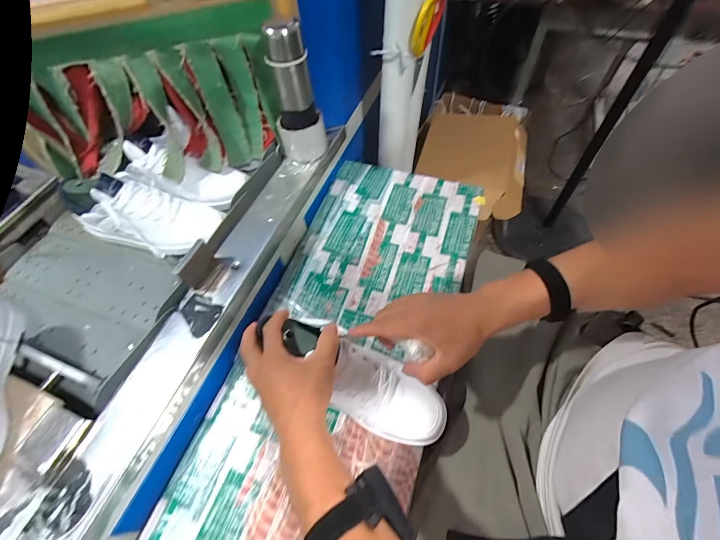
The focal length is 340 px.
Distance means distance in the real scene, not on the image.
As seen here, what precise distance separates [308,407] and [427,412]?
0.193m

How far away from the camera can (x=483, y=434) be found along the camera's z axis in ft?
1.599

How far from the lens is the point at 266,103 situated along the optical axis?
2.160ft

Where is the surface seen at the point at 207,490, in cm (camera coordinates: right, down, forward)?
(-20.7, 30.1, 46.4)

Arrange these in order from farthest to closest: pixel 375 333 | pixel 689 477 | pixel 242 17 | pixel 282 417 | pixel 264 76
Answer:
pixel 264 76
pixel 242 17
pixel 375 333
pixel 282 417
pixel 689 477

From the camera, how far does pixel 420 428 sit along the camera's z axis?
1.504ft

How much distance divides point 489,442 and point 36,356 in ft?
2.193

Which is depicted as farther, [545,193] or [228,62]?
[545,193]

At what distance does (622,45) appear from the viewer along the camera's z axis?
1.471m

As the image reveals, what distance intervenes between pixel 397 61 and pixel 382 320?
50.6 cm

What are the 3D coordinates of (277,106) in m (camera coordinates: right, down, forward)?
(-0.159, -0.315, 0.658)

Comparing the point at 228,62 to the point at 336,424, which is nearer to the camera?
the point at 336,424

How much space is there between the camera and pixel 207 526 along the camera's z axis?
443mm

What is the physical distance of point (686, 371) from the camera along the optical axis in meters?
0.315

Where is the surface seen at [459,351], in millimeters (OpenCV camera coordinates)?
(114, 93, 391)

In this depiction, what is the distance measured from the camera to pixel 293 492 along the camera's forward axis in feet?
0.991

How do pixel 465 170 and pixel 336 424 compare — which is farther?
pixel 465 170

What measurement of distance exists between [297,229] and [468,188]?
36.8 centimetres

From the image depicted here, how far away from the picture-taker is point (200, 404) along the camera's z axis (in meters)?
0.534

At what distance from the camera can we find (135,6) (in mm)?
513

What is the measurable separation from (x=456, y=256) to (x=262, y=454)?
1.500 ft

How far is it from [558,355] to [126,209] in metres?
0.725

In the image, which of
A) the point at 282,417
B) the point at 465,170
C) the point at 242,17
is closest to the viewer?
the point at 282,417
